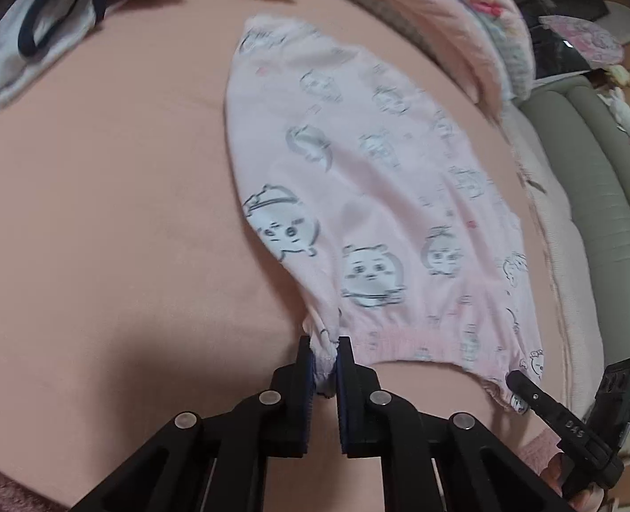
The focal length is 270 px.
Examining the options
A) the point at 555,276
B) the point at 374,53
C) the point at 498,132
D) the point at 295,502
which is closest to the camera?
the point at 295,502

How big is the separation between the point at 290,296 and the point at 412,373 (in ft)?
0.332

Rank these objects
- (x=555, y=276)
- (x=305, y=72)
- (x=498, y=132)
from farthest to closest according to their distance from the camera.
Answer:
(x=498, y=132) > (x=555, y=276) > (x=305, y=72)

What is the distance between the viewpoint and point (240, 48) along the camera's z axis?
0.192m

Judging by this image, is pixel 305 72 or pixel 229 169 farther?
pixel 305 72

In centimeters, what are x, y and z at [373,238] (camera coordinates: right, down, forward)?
(3.8, -1.2, 17.8)

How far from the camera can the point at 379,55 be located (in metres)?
0.352

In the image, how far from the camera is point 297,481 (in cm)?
11.3

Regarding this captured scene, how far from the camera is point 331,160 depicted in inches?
7.21

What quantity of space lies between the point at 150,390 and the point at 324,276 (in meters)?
0.107

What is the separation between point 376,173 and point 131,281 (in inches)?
6.80

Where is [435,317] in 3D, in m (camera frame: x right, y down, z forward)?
(0.089, 0.045, 0.187)

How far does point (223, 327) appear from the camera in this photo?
129mm

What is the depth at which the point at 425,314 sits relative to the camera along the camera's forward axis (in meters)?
0.182

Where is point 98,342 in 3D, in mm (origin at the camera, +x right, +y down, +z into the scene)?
(-103, 39, 96)

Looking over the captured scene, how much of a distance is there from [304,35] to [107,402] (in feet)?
1.193

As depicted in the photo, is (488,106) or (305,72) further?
(488,106)

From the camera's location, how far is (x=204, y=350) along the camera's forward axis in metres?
0.121

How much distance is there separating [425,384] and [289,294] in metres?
0.120

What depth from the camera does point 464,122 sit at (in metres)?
0.449

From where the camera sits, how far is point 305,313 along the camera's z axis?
15.2 cm

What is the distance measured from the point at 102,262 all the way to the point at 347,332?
13.7 cm

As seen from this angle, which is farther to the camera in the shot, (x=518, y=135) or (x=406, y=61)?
(x=518, y=135)
